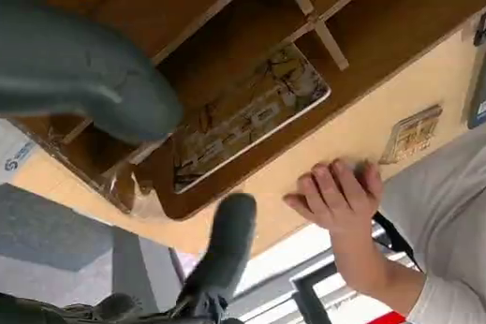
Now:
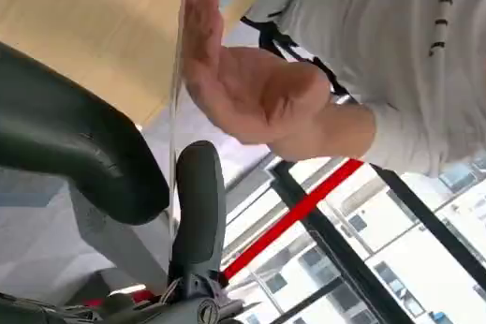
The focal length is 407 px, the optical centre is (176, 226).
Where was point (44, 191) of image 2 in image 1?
[80, 258]
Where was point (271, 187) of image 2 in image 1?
[291, 298]
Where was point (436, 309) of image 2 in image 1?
out of view
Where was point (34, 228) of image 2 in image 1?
[58, 289]
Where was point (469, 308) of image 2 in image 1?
out of view
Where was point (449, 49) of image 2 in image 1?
out of view
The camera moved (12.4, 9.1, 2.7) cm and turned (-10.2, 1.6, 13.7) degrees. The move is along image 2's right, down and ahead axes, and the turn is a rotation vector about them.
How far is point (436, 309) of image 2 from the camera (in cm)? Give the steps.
Same point in image 1: out of view, so can't triangulate
Estimated depth ~ 301.4 cm
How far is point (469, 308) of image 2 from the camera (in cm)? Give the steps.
Same point in image 1: out of view, so can't triangulate
Estimated depth ~ 289.1 cm
